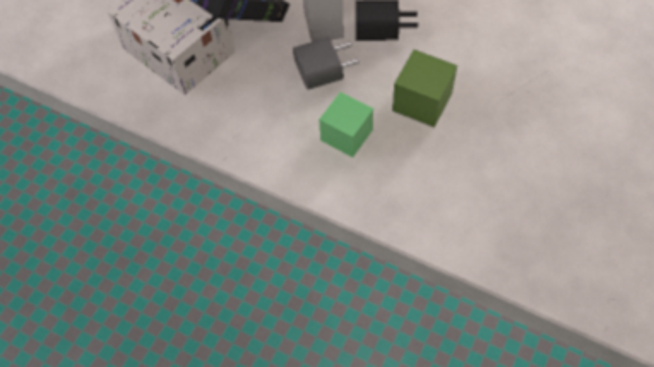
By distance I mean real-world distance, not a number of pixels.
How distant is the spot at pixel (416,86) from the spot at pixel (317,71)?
85 mm
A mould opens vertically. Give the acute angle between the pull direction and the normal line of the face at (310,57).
1 degree
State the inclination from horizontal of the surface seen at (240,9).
89 degrees
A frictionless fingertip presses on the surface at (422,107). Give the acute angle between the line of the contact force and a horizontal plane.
0 degrees
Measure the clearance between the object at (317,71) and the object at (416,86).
42 mm
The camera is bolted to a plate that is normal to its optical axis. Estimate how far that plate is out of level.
29 degrees
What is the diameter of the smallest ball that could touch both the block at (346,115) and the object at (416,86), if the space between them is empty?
24 mm
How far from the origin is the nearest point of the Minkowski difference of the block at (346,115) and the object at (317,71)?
28 mm
